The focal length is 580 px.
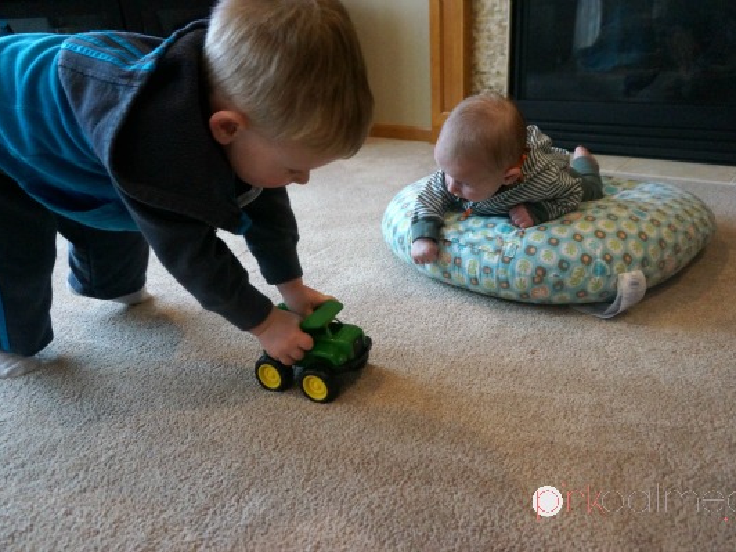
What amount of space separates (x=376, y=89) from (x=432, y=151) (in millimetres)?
495

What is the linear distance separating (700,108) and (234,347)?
1.84 m

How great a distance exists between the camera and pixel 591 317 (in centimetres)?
111

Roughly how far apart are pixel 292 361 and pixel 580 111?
178 cm

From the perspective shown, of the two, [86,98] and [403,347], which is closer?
[86,98]

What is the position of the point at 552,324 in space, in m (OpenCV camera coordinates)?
(0.35, 0.09, 1.10)

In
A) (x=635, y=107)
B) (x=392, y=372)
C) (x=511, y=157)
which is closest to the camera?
(x=392, y=372)

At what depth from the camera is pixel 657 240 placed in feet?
3.76

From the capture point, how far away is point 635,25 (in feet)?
6.72

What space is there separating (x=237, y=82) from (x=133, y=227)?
1.23 feet

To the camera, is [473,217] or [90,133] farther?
[473,217]

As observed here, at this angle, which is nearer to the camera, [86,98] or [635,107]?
[86,98]

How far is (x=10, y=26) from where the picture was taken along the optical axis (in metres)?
2.14

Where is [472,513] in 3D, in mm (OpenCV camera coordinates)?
(128, 292, 707)

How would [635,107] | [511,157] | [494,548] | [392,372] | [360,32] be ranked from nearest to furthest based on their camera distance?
[494,548] < [392,372] < [511,157] < [635,107] < [360,32]

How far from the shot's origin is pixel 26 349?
1.02 m

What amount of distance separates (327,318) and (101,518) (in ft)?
1.33

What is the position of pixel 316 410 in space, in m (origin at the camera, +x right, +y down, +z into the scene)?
(-0.08, 0.21, 0.90)

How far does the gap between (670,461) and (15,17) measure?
2.47 metres

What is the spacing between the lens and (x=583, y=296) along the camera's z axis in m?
1.11

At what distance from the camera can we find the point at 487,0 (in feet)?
7.53

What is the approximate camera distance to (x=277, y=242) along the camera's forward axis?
3.24ft

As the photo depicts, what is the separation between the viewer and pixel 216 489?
2.54 ft
